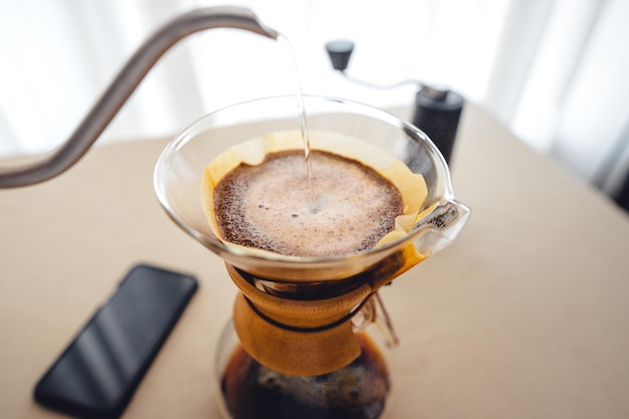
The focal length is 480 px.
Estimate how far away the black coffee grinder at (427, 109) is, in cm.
64.6
